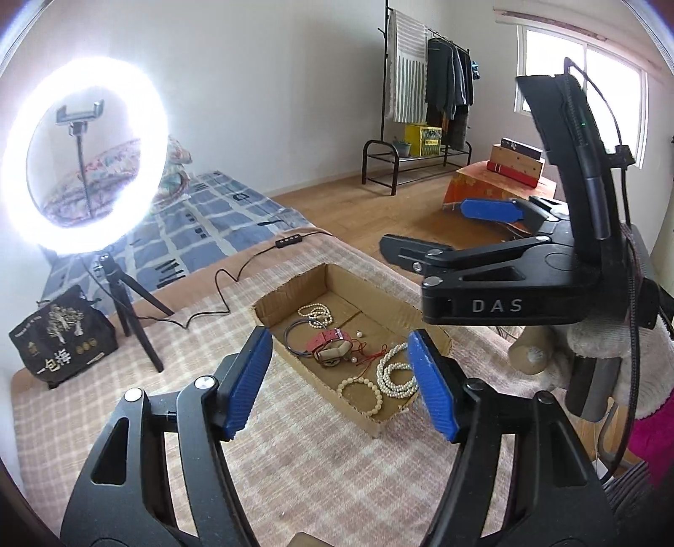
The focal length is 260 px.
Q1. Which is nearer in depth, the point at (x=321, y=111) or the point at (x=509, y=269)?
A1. It looks like the point at (x=509, y=269) is nearer.

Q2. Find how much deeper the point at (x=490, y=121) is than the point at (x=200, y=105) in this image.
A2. It's 1.22 m farther away.

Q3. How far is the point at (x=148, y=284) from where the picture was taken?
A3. Around 0.53 m.

